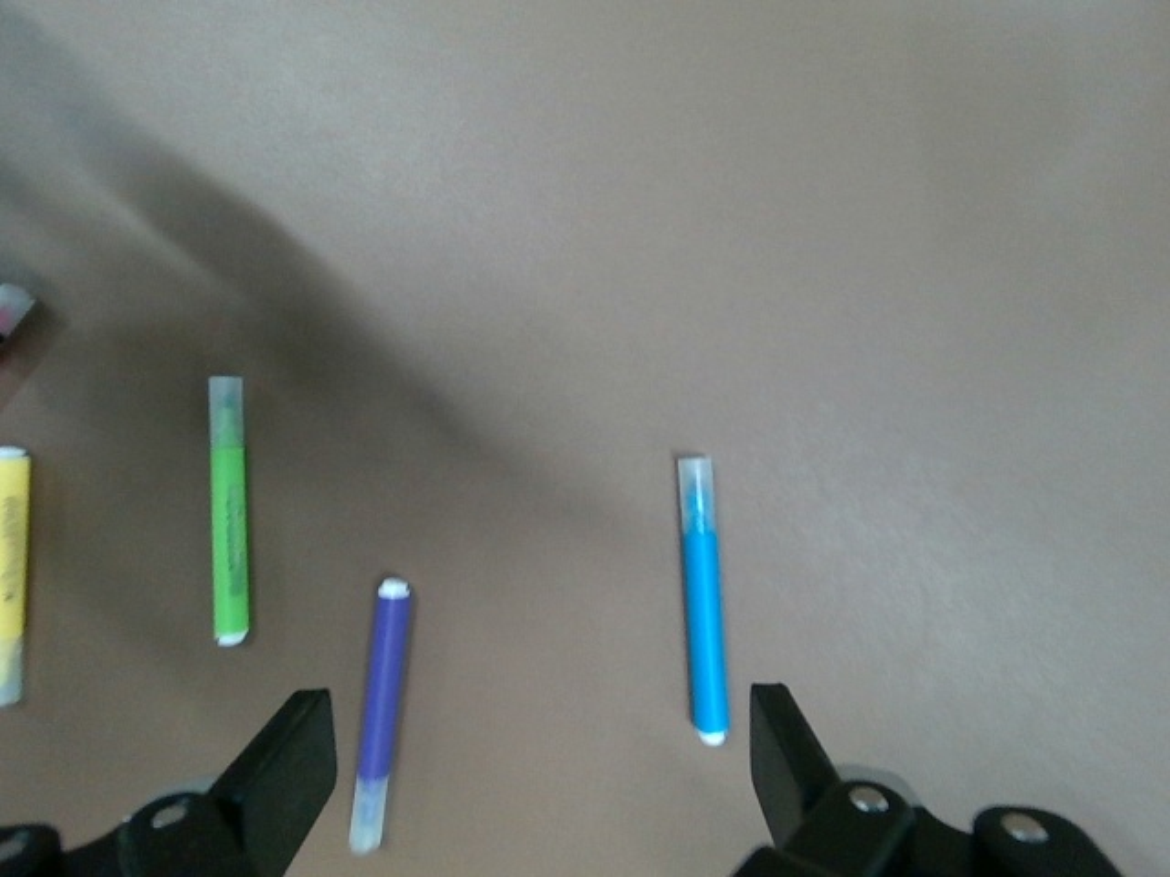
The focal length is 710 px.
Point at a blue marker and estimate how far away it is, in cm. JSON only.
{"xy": [701, 603], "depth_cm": 32.5}
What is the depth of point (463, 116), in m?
0.341
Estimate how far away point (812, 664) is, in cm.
33.1
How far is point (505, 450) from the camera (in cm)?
34.3
